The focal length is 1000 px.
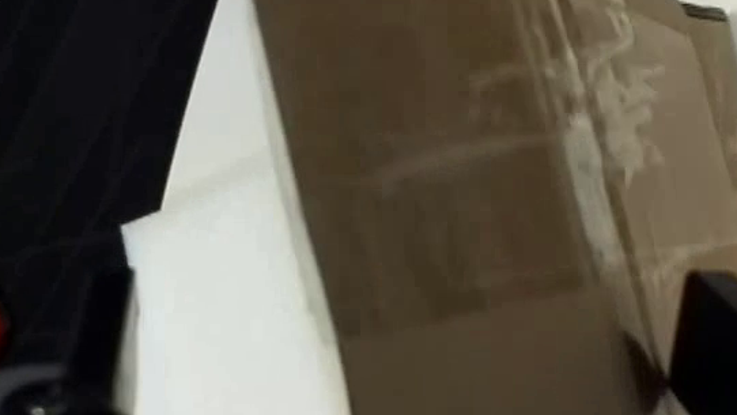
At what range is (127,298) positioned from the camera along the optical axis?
141 mm

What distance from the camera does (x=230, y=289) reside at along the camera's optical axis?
0.433 metres

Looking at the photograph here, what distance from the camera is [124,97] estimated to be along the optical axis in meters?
1.719

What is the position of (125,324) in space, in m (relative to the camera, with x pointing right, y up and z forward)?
(-0.033, -0.016, 0.134)

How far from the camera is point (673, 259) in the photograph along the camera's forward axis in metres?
0.194

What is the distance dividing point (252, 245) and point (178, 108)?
124.7 centimetres

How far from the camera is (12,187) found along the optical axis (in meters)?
2.004

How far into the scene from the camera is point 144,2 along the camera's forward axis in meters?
1.654

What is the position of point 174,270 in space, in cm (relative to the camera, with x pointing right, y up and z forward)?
(-9.0, -2.9, 45.6)

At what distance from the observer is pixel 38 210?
194.0 centimetres

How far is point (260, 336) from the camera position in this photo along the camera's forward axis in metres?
0.424

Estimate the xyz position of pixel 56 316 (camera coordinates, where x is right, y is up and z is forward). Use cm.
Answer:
(-62.8, -22.0, 194.3)

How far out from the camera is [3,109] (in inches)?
78.71
